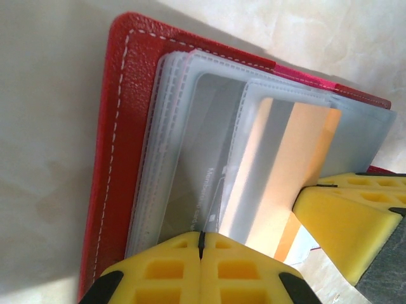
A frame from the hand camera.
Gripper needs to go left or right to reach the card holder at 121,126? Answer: left
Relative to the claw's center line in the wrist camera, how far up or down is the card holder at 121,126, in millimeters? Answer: up: 49 mm
